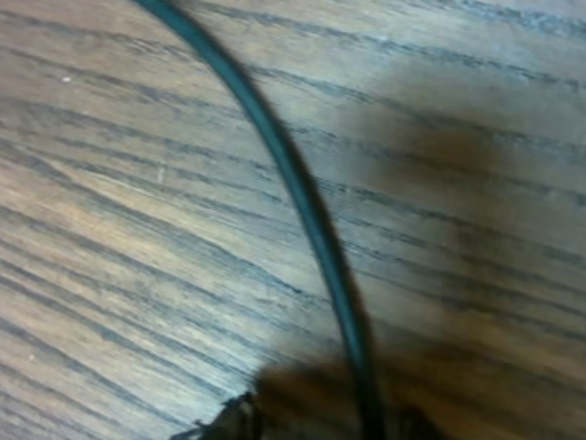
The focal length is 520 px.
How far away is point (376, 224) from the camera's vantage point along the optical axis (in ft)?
0.30

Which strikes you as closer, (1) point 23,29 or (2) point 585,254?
(2) point 585,254

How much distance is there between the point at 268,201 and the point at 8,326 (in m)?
0.06

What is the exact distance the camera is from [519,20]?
84 mm

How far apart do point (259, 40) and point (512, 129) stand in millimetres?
47

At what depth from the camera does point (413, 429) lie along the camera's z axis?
0.08 metres

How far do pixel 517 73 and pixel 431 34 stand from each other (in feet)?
0.05

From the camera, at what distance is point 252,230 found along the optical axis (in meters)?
0.10

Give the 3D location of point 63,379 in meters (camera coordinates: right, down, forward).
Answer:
(-0.048, 0.034, 0.112)

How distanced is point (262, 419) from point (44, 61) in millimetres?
82

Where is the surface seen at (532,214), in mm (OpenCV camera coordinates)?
(41, -1, 86)

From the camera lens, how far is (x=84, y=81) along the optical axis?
0.10 metres

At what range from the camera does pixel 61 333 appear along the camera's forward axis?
0.11 meters

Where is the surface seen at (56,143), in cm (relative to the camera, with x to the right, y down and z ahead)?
(-4.6, -1.5, 10.7)

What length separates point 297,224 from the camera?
3.80 inches

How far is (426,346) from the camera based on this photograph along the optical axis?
9.3cm

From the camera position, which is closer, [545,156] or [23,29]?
[545,156]

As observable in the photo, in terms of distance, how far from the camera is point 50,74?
0.11 metres

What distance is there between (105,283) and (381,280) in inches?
2.19

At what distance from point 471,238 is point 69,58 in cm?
8.3
